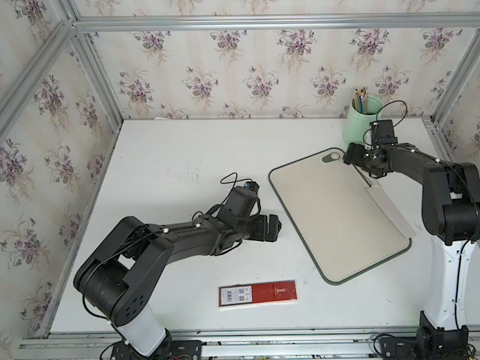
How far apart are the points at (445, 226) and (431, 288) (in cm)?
15.6
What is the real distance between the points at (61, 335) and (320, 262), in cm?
65.4
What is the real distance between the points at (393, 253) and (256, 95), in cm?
67.7
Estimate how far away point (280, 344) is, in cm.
77.8
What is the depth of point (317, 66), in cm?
112.9
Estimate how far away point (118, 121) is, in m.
1.233
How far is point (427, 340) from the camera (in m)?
0.663
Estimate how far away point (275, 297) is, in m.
0.821
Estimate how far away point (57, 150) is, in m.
0.925
